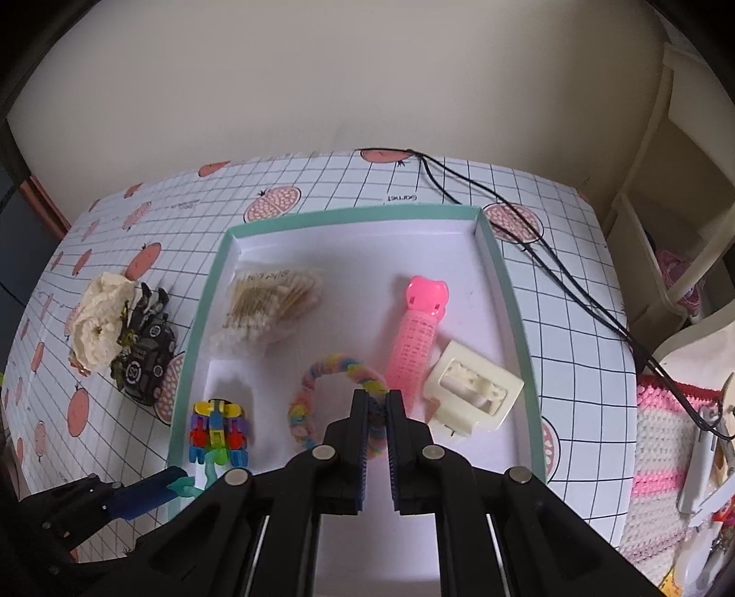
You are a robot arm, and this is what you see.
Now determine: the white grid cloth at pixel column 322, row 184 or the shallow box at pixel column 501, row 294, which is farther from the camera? white grid cloth
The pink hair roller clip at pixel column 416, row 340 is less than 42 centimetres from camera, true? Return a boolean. true
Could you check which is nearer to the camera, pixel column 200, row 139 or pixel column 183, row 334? pixel column 183, row 334
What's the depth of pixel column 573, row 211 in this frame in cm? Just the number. 24.7
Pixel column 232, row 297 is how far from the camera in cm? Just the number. 19.8
